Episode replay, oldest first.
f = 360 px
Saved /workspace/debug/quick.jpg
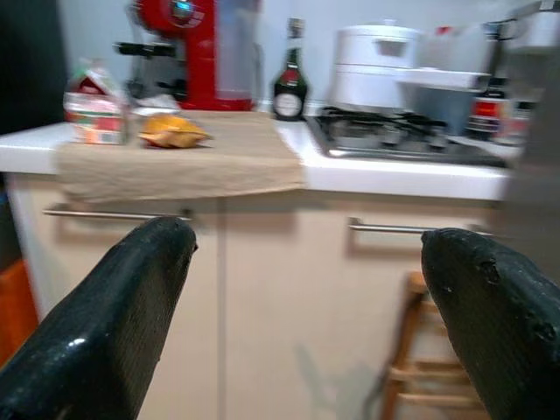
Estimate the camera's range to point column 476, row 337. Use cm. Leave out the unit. 7.6
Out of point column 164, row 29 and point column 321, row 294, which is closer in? point column 321, row 294
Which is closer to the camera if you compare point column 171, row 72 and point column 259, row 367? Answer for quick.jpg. point column 259, row 367
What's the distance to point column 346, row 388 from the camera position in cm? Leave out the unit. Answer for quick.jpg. 63.4
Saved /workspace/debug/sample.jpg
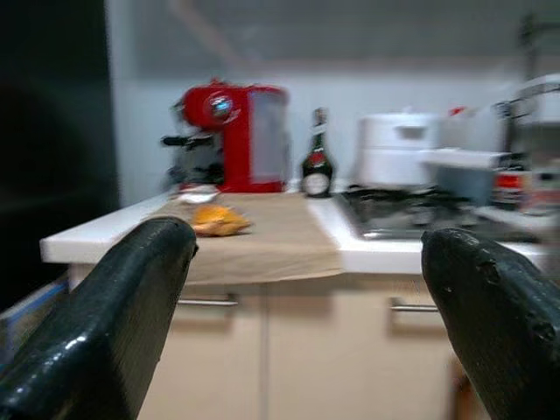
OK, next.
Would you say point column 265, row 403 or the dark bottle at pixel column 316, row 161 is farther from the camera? dark bottle at pixel column 316, row 161
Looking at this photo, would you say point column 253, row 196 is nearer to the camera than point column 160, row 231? no
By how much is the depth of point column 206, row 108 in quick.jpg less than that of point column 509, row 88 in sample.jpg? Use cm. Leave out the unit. 14.5
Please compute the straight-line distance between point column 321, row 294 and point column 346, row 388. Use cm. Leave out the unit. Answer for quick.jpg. 21.4
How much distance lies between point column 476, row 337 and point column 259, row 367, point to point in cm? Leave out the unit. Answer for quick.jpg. 60.3
